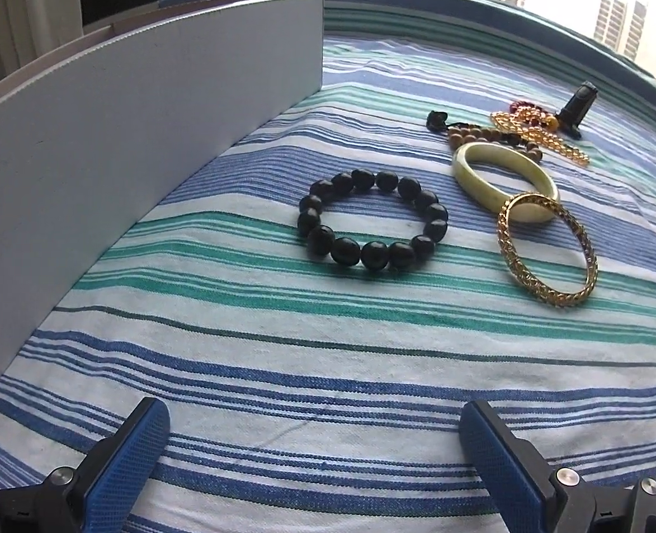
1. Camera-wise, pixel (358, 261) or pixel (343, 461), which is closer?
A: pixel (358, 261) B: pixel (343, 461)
B
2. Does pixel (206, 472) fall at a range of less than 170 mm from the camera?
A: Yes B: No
A
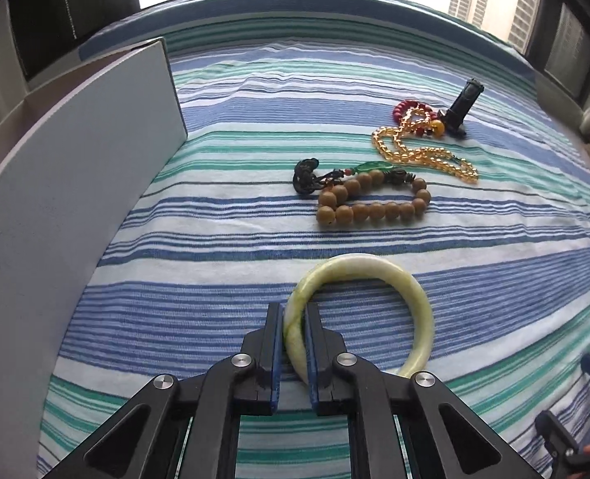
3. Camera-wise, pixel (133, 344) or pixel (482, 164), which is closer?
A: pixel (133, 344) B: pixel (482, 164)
A
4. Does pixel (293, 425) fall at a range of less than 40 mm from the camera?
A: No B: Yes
A
